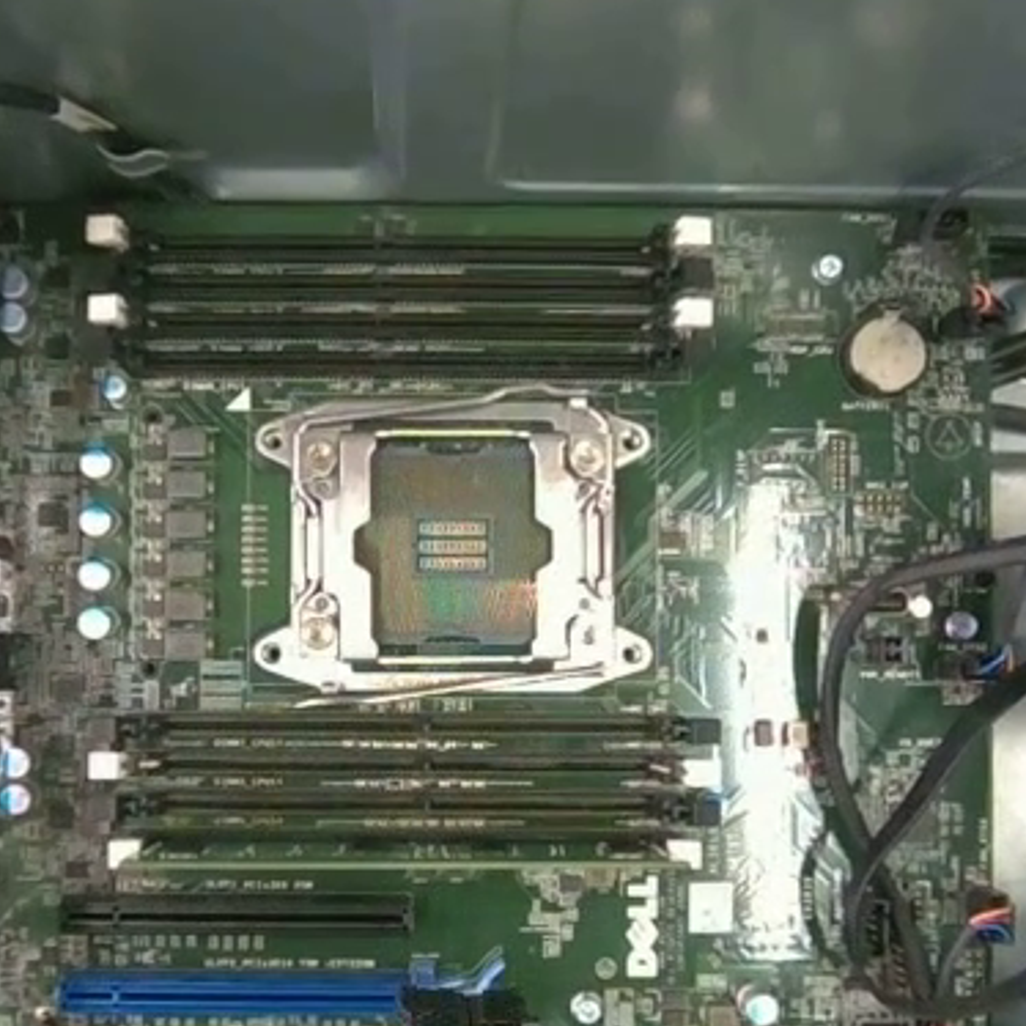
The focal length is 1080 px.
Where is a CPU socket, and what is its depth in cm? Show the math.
Position in the image: (451, 547)
Opposite edges: (292, 544), (613, 544)
Size in pixels = 613 − 292 = 321 px
Actual size ≈ 8.4 cm
Depth = focal length × actual size ÷ size in pixels = 1080 × 8.4 ÷ 321 = 28.3 cm
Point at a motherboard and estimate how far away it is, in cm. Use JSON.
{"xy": [352, 561], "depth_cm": 27.9}
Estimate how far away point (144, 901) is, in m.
0.282
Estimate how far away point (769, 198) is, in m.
0.286
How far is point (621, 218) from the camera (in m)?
0.284
